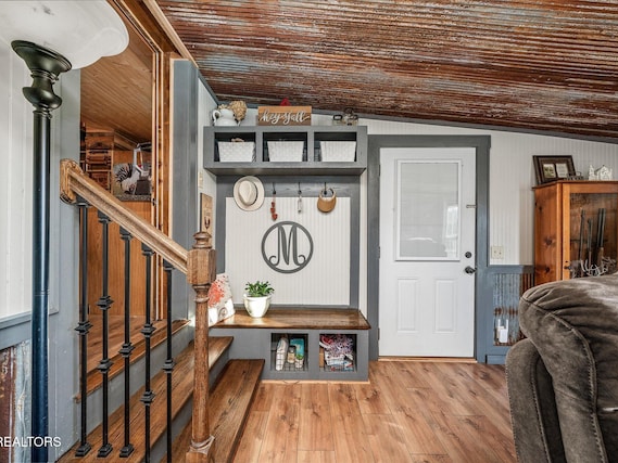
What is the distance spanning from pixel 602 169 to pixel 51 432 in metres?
4.15

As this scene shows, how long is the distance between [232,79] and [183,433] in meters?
2.43

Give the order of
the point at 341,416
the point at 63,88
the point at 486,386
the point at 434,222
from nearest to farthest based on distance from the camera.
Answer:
the point at 63,88
the point at 341,416
the point at 486,386
the point at 434,222

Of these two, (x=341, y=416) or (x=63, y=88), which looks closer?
(x=63, y=88)

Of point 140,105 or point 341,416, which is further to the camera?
point 140,105

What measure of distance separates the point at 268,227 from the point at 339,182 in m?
0.78

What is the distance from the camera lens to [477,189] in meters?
3.20

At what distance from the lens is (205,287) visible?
4.19ft

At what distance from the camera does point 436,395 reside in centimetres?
249

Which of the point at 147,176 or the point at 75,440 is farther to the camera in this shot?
the point at 147,176

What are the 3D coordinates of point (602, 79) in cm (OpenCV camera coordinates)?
(188, -98, 215)

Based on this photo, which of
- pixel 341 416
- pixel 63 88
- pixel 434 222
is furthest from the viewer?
pixel 434 222

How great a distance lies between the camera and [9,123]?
3.63 feet

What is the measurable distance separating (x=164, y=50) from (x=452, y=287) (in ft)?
10.2

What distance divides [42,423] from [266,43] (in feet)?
6.97

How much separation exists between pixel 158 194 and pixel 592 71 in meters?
2.91

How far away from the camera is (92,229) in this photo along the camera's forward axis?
8.85 ft

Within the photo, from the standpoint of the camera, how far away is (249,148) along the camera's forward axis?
8.91ft

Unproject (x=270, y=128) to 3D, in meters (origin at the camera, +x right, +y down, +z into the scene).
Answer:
(-0.31, -0.84, 2.74)

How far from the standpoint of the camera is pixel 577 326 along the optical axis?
28.2 inches

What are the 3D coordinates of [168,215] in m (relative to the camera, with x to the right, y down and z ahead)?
(-0.97, -0.11, 2.34)

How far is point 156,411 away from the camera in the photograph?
1588 mm

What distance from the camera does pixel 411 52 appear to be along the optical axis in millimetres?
2050
